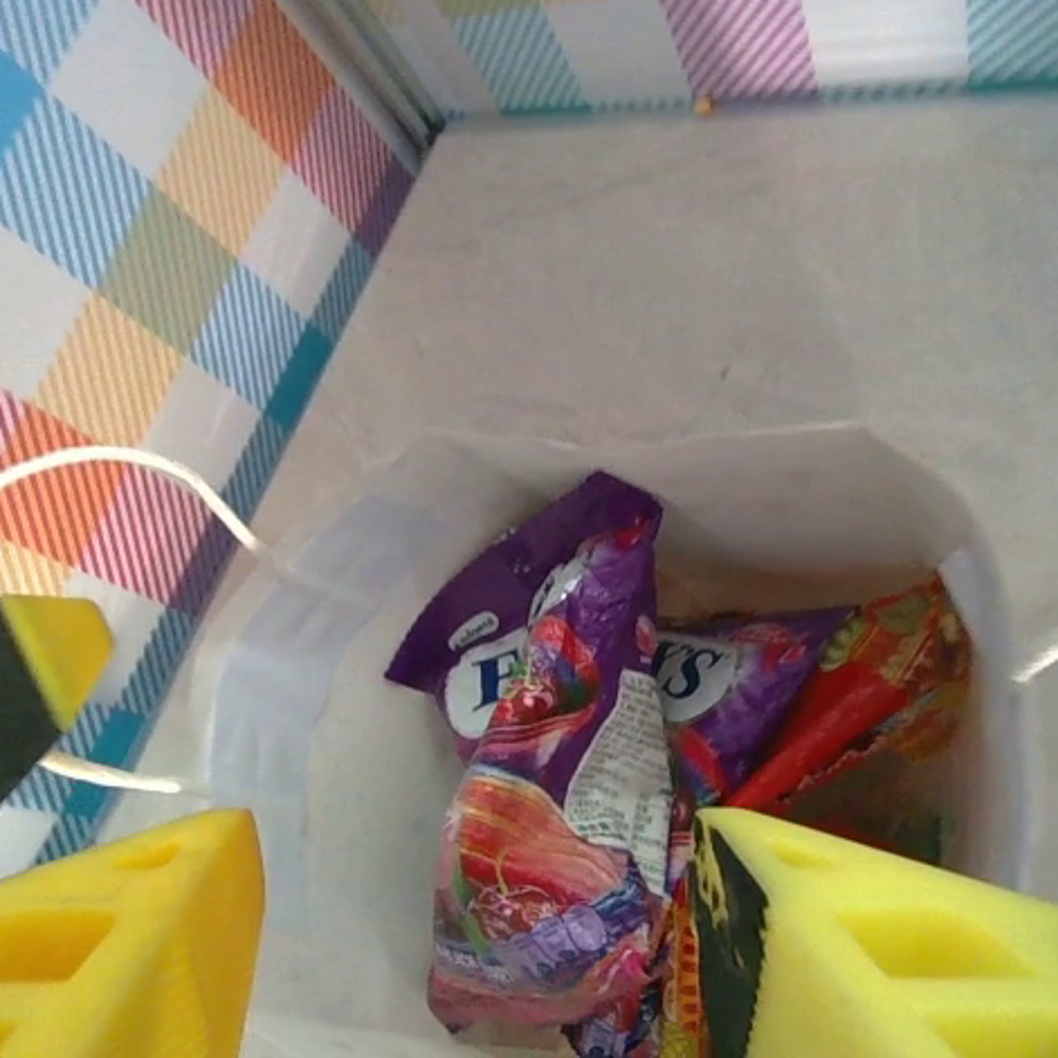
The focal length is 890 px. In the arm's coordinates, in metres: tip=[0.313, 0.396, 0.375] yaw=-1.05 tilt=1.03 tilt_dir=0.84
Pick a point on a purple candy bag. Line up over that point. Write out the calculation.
Purple candy bag: pixel (571, 724)
Spot straight below the gripper: (867, 956)
Offset right in the picture ≈ -0.038 m
Offset up in the picture ≈ 0.051 m
Picture right, in the arm's axes = (cos(yaw), sin(yaw)) = (cos(-1.05), sin(-1.05)) = (0.498, -0.867)
Picture up, in the arm's axes = (-sin(yaw), cos(yaw)) = (0.867, 0.498)
Move = offset right * picture right + offset up * picture up = -0.038 * (0.498, -0.867) + 0.051 * (0.867, 0.498) = (0.025, 0.058) m
Target = tip + move = (0.313, 0.396) + (0.025, 0.058) = (0.338, 0.454) m
Distance to move = sqrt(0.025^2 + 0.058^2) = 0.063 m
Lined up before moving (within 0.02 m)? 0.063 >= 0.02, so no
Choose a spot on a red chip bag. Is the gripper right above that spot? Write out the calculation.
Red chip bag: pixel (856, 699)
Spot straight below the gripper: (867, 956)
Offset right in the picture ≈ 0.031 m
Offset up in the picture ≈ 0.056 m
Picture right, in the arm's axes = (cos(yaw), sin(yaw)) = (cos(-1.05), sin(-1.05)) = (0.498, -0.867)
Picture up, in the arm's axes = (-sin(yaw), cos(yaw)) = (0.867, 0.498)
Move = offset right * picture right + offset up * picture up = 0.031 * (0.498, -0.867) + 0.056 * (0.867, 0.498) = (0.064, 0.001) m
Target = tip + move = (0.313, 0.396) + (0.064, 0.001) = (0.377, 0.397) m
Distance to move = sqrt(0.064^2 + 0.001^2) = 0.064 m
Lined up (within 0.02 m)? 0.064 >= 0.02, so no
